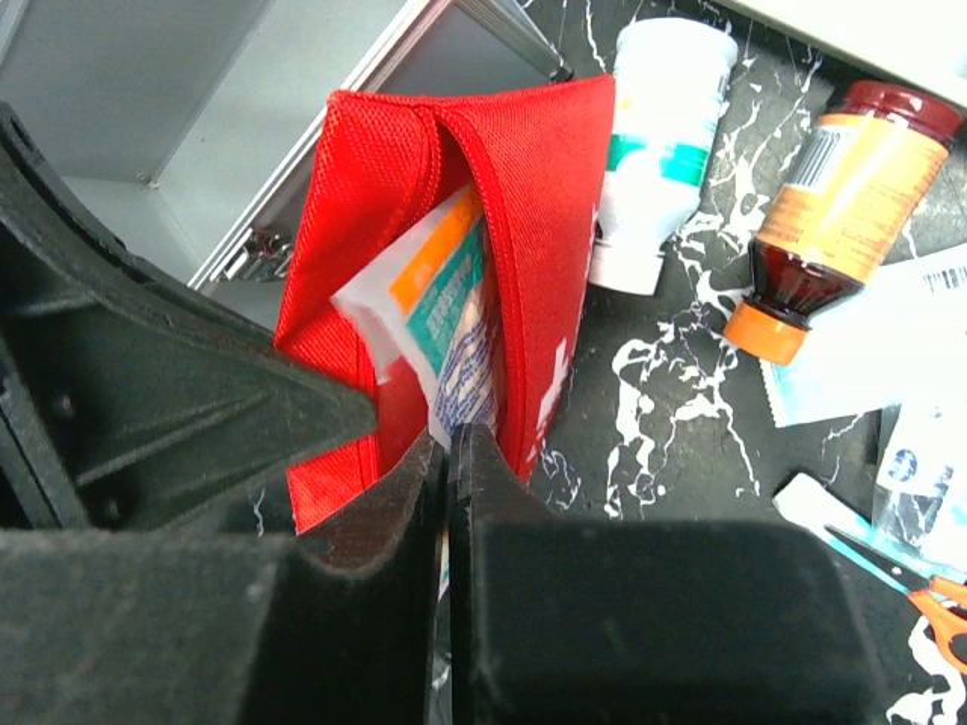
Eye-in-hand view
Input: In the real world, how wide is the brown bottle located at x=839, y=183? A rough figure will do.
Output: Roughly 4 centimetres.
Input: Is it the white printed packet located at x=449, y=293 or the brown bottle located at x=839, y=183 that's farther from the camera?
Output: The brown bottle.
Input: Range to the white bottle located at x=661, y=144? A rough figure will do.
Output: Roughly 22 centimetres.
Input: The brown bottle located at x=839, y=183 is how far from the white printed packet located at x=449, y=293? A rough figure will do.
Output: Roughly 15 centimetres.
